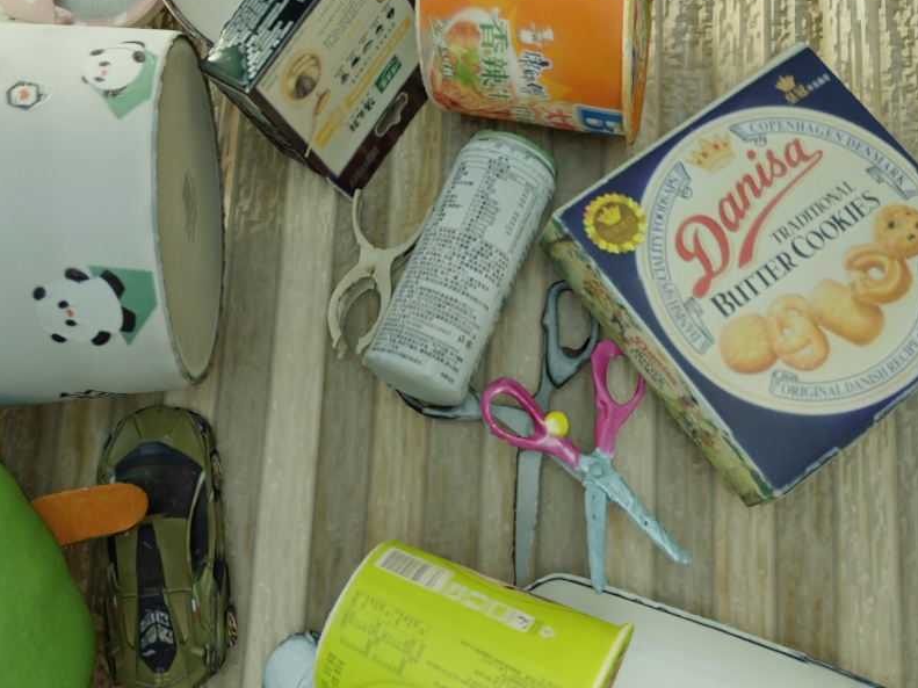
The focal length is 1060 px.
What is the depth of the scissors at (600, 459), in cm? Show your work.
Edge pixels: (614, 342), (669, 557)
Real size across the view ≈ 11.5 cm
Apparent size = √((669 − 614)² + (557 − 342)²) = 222 px
Distance from the camera = focal length × real size / apparent size = 1060 × 11.5 / 222 = 54.9 cm
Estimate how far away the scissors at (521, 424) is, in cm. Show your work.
Edge pixels: (542, 319), (687, 558)
Real size across the view ≈ 15.1 cm
Apparent size = √((687 − 542)² + (558 − 319)²) = 280 px
Distance from the camera = focal length × real size / apparent size = 1060 × 15.1 / 280 = 57.2 cm
